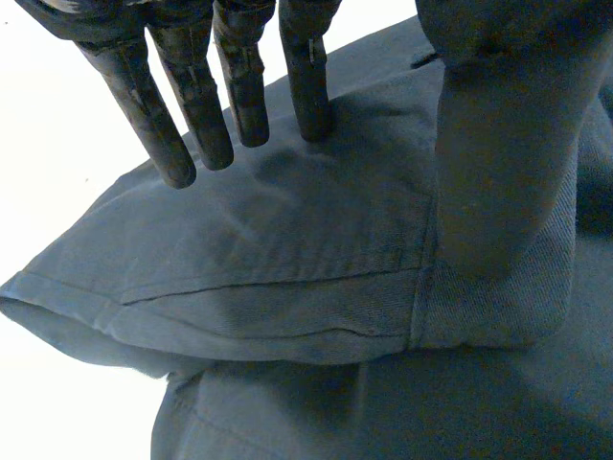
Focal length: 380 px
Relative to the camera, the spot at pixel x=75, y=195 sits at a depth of 59.7cm.
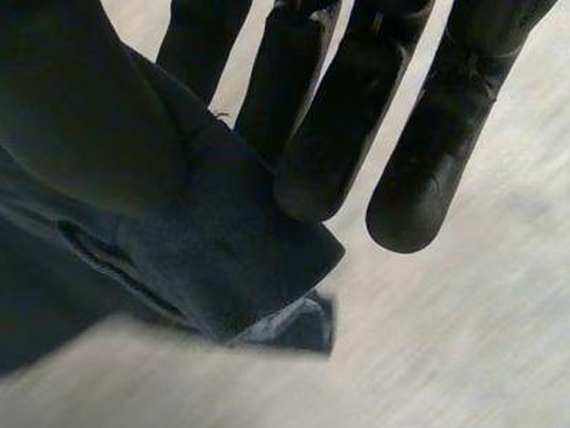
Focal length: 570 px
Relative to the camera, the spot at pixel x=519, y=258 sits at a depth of 56.6cm.
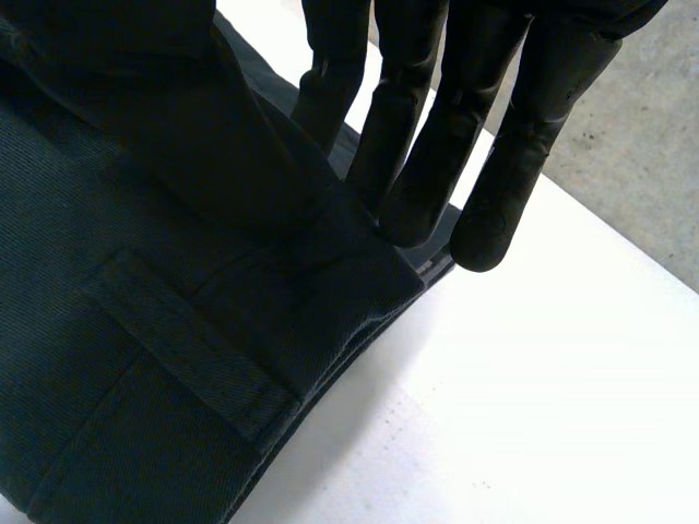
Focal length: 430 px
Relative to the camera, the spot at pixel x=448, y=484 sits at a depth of 18.5cm.
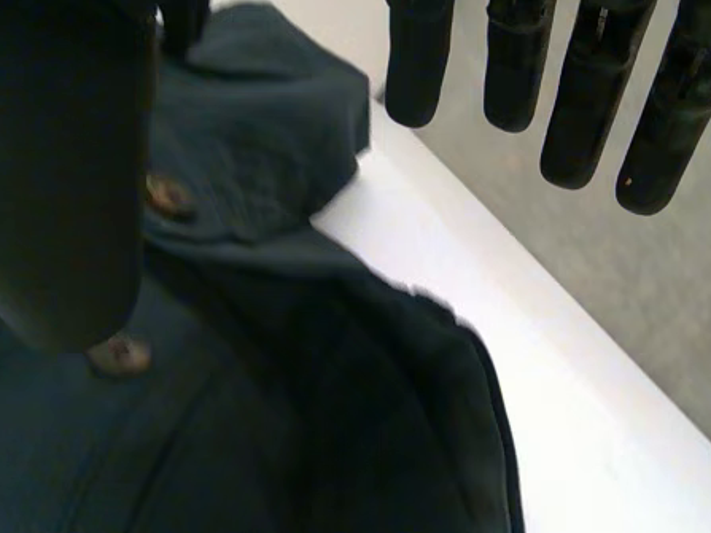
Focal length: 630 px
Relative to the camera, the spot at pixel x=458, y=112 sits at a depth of 88.2cm.
